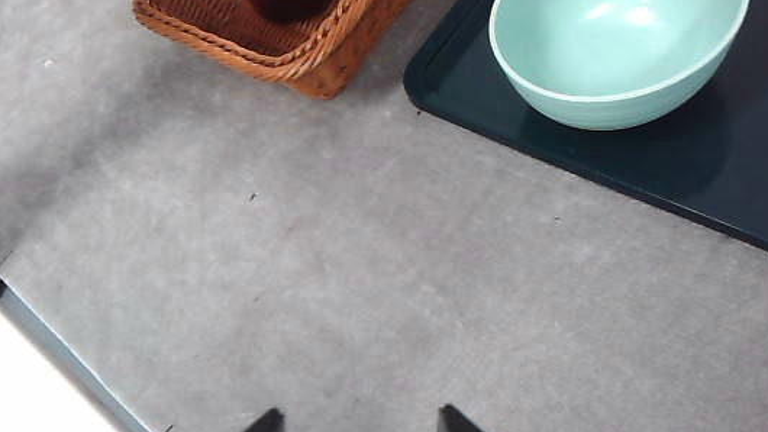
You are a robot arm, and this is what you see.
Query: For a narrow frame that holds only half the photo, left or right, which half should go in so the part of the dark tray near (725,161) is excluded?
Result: left
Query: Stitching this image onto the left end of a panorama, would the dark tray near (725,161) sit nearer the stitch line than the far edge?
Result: yes
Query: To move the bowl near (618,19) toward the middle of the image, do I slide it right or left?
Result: left
